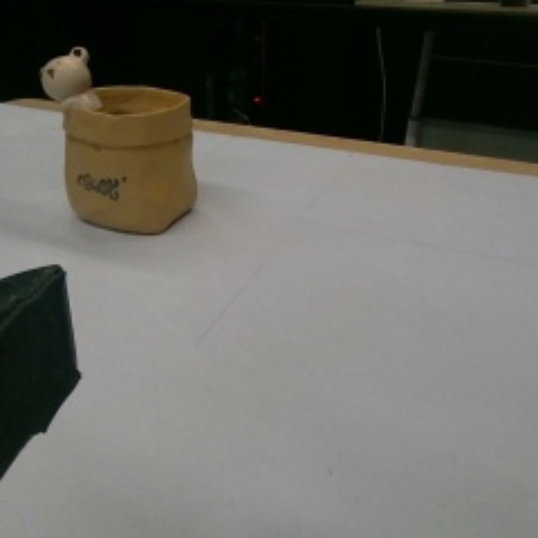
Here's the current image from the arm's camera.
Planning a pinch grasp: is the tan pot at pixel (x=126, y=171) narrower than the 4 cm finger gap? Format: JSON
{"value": false}
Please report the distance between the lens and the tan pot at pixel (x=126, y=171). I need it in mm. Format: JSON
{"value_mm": 287}
